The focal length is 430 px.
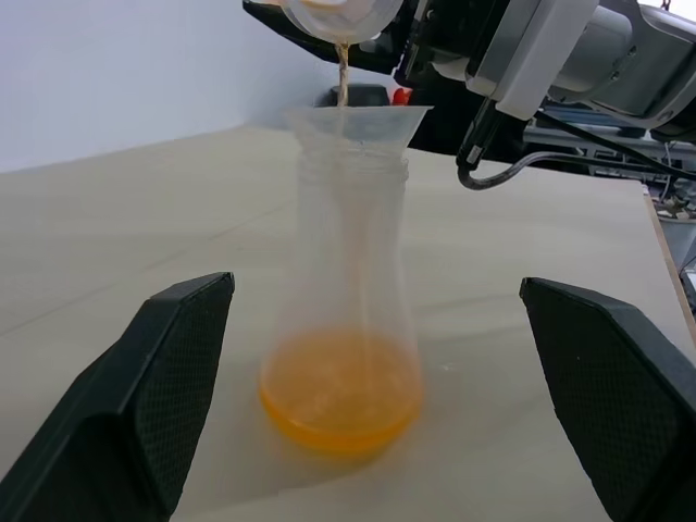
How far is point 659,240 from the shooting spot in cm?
46.8

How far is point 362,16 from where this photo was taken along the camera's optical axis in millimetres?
165

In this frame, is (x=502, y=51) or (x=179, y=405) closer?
(x=179, y=405)

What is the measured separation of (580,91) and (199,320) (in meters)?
0.223

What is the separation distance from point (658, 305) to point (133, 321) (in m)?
0.400

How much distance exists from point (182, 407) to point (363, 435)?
144 mm

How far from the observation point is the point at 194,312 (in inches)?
3.02

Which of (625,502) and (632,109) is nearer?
(625,502)

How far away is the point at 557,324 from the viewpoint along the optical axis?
86 millimetres

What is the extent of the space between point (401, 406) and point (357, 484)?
45mm

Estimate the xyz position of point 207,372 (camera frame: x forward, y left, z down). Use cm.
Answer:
(8.4, 2.8, 2.1)

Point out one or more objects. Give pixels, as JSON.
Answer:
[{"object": "clear bottle", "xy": [345, 294]}]

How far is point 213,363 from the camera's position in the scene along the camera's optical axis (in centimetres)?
8.8

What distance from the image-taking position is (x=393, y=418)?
0.685ft

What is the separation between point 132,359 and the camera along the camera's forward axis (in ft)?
0.202

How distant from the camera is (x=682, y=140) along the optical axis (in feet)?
0.798

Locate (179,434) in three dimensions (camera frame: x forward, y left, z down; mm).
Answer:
(70, 28, 28)

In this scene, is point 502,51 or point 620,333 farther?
point 502,51
